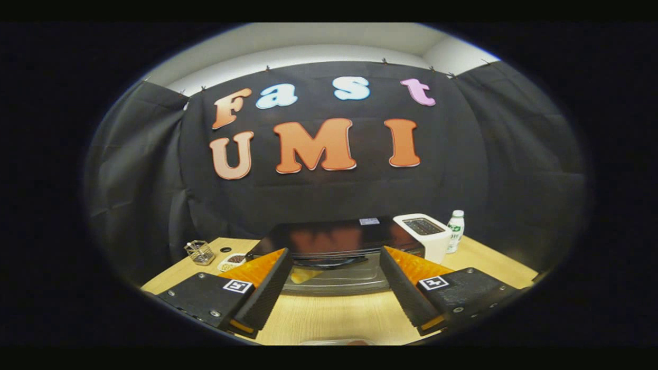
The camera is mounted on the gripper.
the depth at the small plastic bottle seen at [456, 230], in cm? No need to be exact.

around 46 cm

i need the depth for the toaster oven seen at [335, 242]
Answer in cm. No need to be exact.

around 38 cm

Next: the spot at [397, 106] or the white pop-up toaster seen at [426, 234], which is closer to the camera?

the white pop-up toaster seen at [426, 234]

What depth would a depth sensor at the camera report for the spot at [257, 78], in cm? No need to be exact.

around 75 cm

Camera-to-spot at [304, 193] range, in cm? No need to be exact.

around 82 cm

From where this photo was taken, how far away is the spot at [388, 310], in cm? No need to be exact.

around 29 cm

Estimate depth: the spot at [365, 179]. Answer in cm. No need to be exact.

around 80 cm

